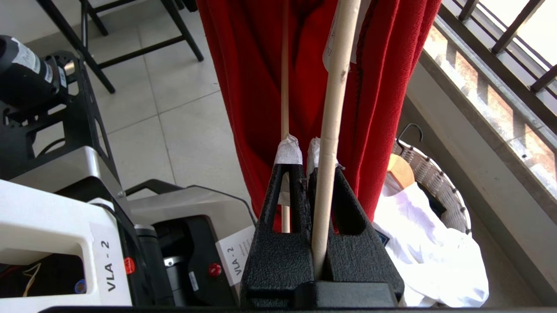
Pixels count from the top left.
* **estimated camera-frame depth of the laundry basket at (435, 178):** 22.8 inches.
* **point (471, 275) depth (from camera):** 18.0 inches.
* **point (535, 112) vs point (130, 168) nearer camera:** Point (535, 112).
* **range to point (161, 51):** 51.1 inches.
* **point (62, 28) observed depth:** 36.6 inches.
